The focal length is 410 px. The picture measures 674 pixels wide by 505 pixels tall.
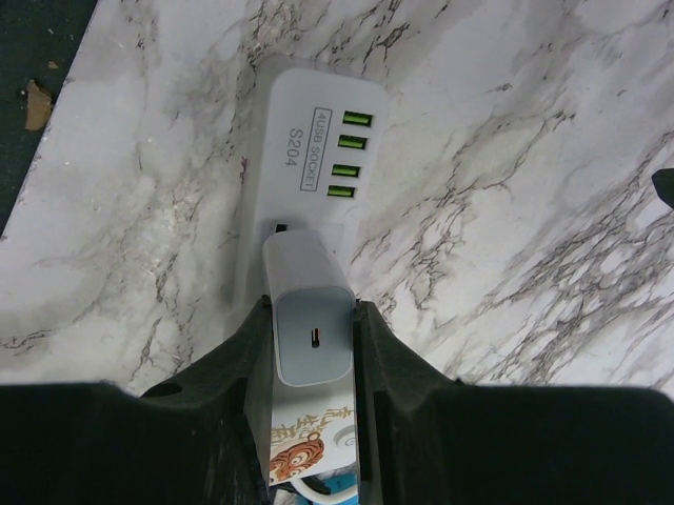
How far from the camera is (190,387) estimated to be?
76 mm

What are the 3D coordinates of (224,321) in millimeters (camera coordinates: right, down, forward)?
(-65, 37, 233)

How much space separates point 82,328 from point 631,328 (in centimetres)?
44.9

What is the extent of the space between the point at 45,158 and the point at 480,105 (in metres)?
0.200

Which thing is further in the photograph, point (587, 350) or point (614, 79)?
point (587, 350)

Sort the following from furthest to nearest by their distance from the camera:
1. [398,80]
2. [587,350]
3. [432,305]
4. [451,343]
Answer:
[587,350]
[451,343]
[432,305]
[398,80]

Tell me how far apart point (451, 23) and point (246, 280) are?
151mm

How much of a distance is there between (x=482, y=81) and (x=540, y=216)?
0.350 feet

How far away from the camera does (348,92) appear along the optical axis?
0.157 m

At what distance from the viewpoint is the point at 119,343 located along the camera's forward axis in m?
0.220

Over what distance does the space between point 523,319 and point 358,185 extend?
0.705 ft

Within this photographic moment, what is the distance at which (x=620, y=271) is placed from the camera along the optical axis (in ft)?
1.092

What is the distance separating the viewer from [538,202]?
262 millimetres

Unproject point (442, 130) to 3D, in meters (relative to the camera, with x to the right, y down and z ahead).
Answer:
(0.053, -0.064, 0.213)

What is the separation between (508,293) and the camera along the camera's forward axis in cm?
30.0

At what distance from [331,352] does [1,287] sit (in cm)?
15.8

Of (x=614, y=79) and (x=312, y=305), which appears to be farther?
(x=614, y=79)

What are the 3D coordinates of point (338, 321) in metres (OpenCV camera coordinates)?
(-0.001, 0.022, 0.135)

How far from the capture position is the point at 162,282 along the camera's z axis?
0.209 m

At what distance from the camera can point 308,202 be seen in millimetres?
176

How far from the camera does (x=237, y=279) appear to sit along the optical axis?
21.4cm

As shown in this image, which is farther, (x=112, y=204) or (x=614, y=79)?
(x=614, y=79)

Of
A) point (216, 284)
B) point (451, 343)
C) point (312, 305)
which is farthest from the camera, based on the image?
point (451, 343)
